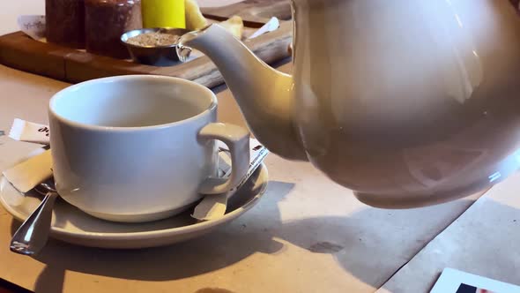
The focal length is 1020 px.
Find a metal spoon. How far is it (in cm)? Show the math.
Location: (36, 223)
Endpoints: (23, 253), (53, 181)
Span in the image = √((53 − 23)² + (253 − 181)²) = 78 px
Physical span ≈ 4.1 cm
Depth = focal length × physical span / span in the image = 1020 × 4.1 / 78 = 53.6 cm
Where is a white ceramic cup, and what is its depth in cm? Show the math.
Location: (140, 146)
Endpoints: (50, 144), (248, 149)
Span in the image = √((248 − 50)² + (149 − 144)²) = 198 px
Physical span ≈ 10.7 cm
Depth = focal length × physical span / span in the image = 1020 × 10.7 / 198 = 55.1 cm
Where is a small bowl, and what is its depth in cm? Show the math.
Location: (153, 50)
Endpoints: (121, 41), (175, 48)
Span in the image = √((175 − 121)² + (48 − 41)²) = 54 px
Physical span ≈ 4.5 cm
Depth = focal length × physical span / span in the image = 1020 × 4.5 / 54 = 85.0 cm
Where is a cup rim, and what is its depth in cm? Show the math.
Location: (126, 78)
Endpoints: (48, 108), (216, 99)
Span in the image = √((216 − 48)² + (108 − 99)²) = 168 px
Physical span ≈ 9.4 cm
Depth = focal length × physical span / span in the image = 1020 × 9.4 / 168 = 57.1 cm
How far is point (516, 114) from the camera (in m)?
0.479
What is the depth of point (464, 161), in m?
0.486
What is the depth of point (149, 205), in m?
0.554
